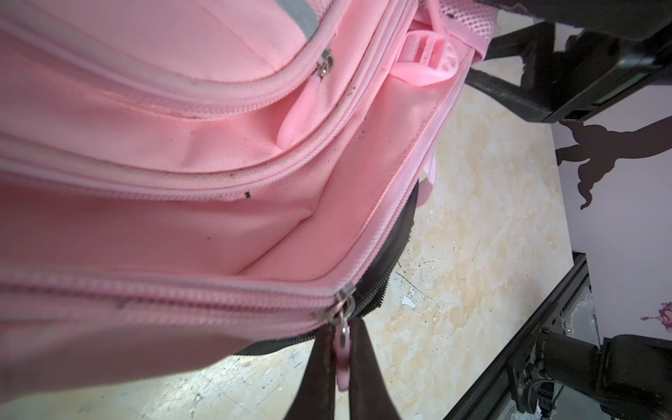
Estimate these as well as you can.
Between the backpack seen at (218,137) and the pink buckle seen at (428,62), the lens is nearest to the backpack.
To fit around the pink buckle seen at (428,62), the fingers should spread 3.5 cm.
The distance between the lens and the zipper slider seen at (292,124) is 10.6 cm.
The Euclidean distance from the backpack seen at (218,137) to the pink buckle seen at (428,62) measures 11.8 cm.
